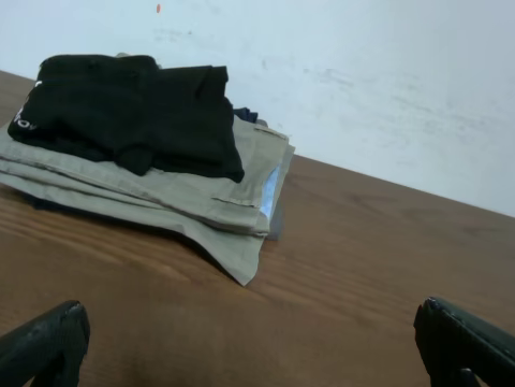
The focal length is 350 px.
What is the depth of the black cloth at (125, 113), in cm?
33.5
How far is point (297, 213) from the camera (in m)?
0.454
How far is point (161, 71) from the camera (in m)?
0.382
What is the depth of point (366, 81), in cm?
53.4
